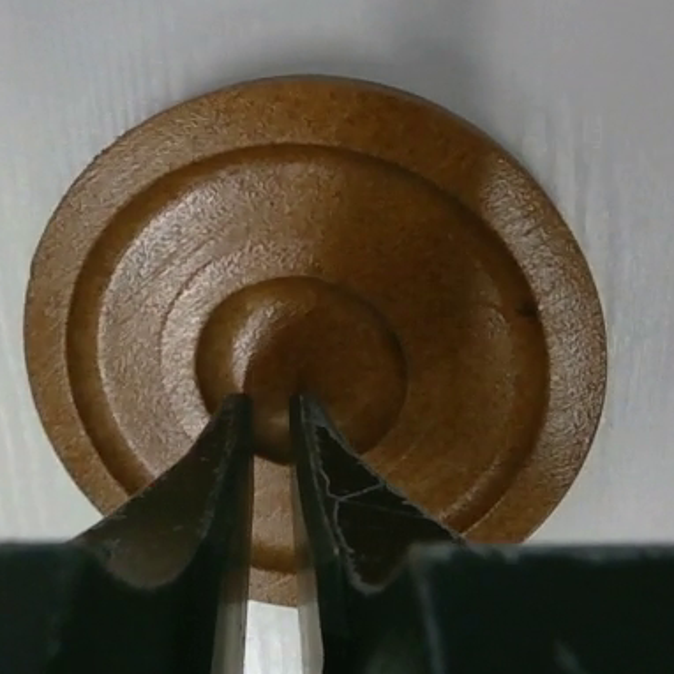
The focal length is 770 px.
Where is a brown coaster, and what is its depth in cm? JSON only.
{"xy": [306, 242], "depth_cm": 13.6}
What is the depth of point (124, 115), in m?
0.14
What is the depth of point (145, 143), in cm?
13.2
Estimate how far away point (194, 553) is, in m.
0.07
